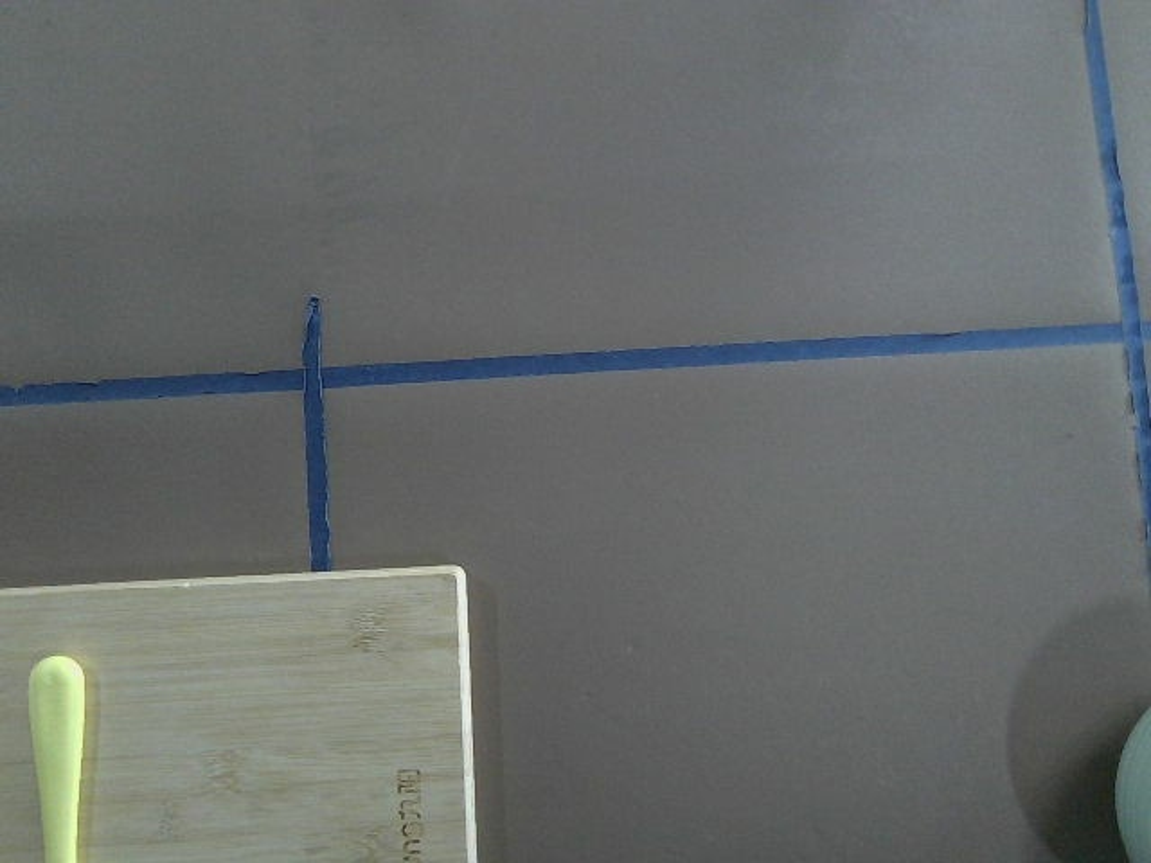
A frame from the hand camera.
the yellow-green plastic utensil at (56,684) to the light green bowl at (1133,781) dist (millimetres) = 465
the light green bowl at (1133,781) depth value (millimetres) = 361
